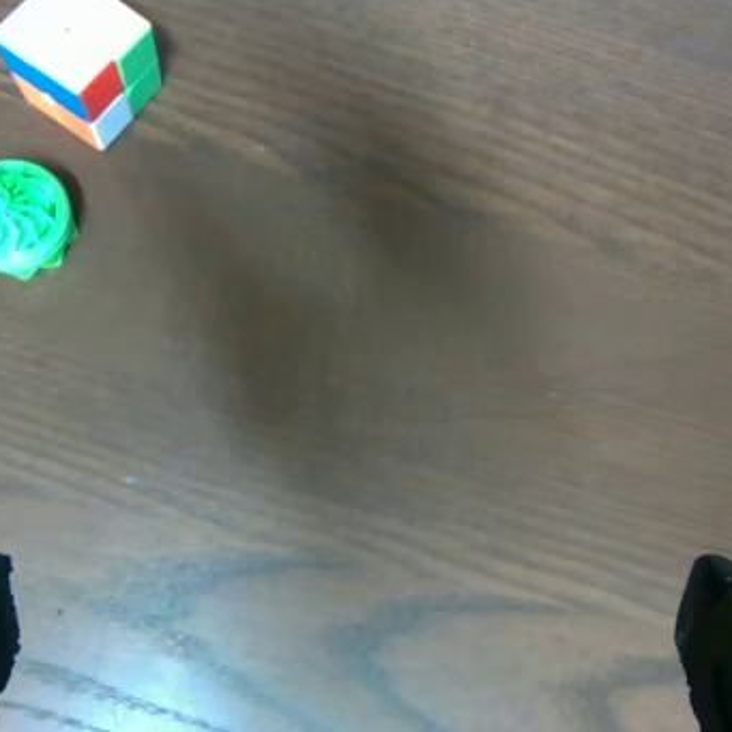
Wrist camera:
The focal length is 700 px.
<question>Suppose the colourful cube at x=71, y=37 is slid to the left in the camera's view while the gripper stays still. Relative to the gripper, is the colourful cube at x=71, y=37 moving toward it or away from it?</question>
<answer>away from it</answer>
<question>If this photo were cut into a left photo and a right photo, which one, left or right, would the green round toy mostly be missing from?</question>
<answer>right</answer>
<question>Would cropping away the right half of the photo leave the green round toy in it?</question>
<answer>yes</answer>
